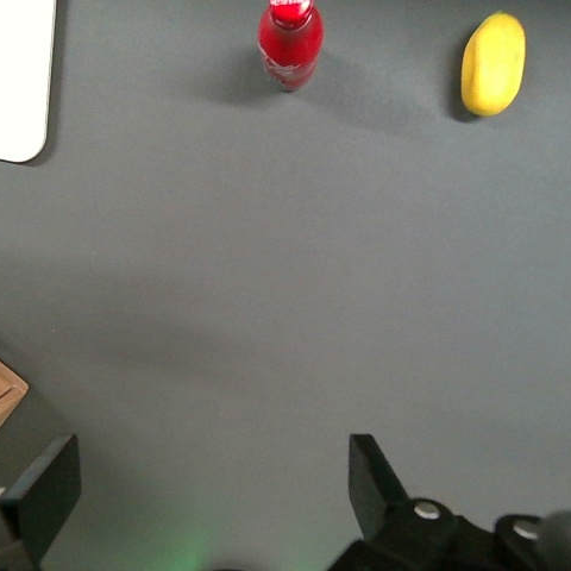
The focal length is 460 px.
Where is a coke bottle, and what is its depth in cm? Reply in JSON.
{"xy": [292, 45], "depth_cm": 33.0}
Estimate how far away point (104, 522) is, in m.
0.621
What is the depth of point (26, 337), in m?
0.565
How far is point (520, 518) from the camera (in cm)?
9.2
